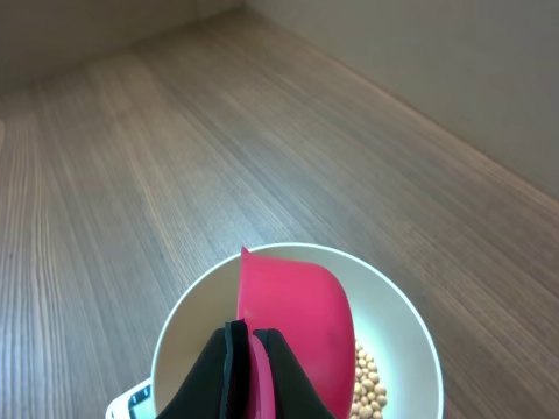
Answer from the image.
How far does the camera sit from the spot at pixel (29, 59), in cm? 68.8 cm
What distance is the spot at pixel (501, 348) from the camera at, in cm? 31.9 cm
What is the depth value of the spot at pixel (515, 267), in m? 0.365 m
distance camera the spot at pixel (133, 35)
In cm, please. 76.0 cm
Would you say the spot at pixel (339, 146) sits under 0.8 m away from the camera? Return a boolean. true
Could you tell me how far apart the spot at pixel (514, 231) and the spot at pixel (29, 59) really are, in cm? 83.5 cm
